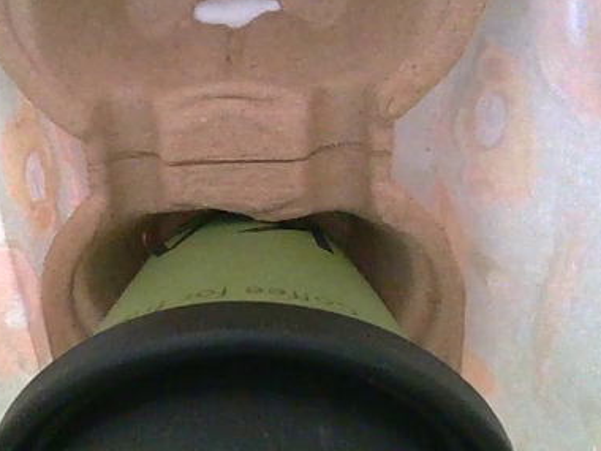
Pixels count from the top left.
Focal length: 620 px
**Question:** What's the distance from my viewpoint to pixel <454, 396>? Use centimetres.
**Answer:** I'd estimate 8.4 cm.

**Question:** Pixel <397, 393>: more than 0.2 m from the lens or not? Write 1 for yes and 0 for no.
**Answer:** 0

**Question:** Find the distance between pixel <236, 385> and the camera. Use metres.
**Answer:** I'd estimate 0.080 m.

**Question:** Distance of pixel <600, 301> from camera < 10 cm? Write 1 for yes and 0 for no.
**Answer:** 0

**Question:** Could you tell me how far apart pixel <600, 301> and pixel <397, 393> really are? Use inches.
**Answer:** Around 5.9 in, point to point.

